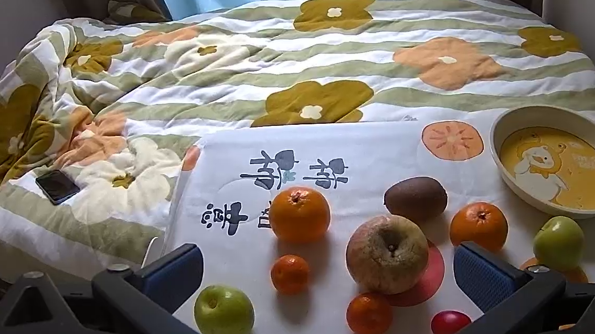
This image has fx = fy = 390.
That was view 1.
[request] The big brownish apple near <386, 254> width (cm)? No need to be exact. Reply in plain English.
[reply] A gripper closing on the big brownish apple near <386, 254> needs an opening of about 7 centimeters.
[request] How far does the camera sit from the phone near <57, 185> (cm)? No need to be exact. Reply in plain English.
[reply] The phone near <57, 185> lies at roughly 77 centimeters from the camera.
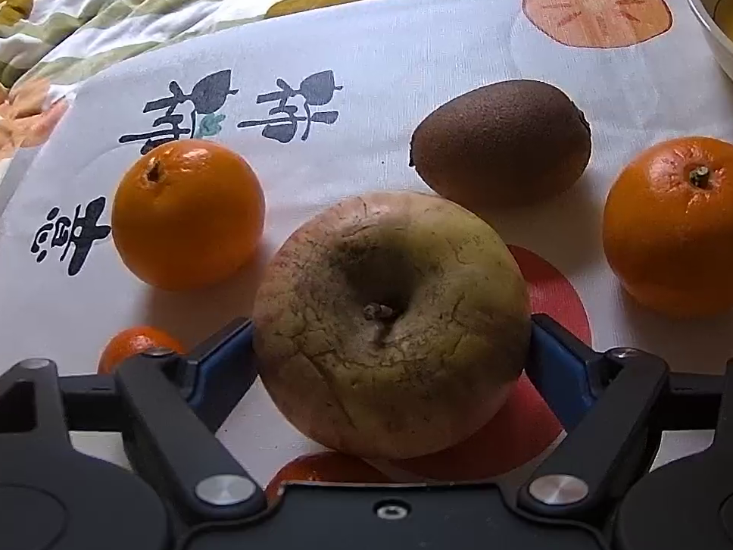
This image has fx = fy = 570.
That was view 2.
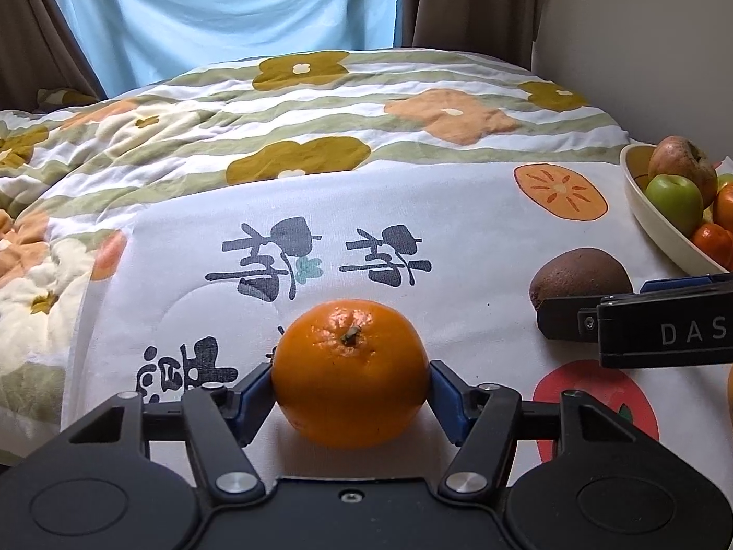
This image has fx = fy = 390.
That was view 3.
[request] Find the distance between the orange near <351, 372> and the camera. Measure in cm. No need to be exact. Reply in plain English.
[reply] Along the camera's viewing axis, the orange near <351, 372> is 12 centimeters out.
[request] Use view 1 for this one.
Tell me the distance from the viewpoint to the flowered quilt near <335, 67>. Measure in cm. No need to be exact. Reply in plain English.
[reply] From the look of it, the flowered quilt near <335, 67> is 102 centimeters from the camera.
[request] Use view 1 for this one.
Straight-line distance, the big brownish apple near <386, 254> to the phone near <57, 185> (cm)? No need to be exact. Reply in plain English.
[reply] Going straight from the big brownish apple near <386, 254> to the phone near <57, 185> covers 82 centimeters.
